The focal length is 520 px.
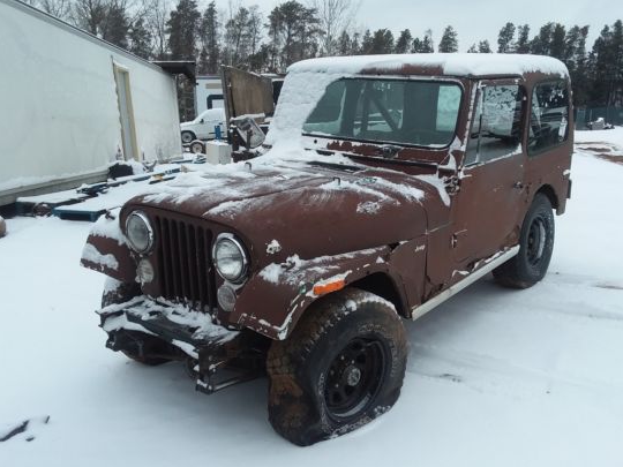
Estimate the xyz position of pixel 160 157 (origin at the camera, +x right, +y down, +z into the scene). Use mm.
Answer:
(-4332, -2198, 15056)

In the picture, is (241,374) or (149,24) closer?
(241,374)

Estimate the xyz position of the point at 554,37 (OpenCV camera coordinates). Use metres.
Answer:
(26.11, -21.09, 54.44)

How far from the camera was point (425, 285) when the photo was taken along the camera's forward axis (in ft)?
10.8

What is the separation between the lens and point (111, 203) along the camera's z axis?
7763 mm

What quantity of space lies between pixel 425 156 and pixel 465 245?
2.34 ft

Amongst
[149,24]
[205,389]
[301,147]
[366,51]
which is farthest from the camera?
[149,24]

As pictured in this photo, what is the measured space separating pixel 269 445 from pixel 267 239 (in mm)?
1126

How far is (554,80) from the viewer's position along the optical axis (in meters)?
4.78

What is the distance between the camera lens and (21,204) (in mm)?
7816

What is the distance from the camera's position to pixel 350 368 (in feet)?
9.34

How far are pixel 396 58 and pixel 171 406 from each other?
290 centimetres

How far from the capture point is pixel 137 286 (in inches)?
133

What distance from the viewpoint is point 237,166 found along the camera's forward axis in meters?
3.84

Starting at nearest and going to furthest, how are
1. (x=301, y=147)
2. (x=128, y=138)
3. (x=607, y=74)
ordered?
(x=301, y=147)
(x=128, y=138)
(x=607, y=74)

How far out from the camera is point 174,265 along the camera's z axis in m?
2.90

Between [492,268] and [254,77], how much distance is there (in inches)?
250

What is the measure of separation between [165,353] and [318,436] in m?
1.01

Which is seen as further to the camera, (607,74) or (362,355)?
(607,74)

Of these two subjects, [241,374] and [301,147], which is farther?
[301,147]

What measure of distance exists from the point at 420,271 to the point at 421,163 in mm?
758

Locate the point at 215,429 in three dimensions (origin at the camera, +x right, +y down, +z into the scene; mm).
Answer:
(-536, 1093, 2943)

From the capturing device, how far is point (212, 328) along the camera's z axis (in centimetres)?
269
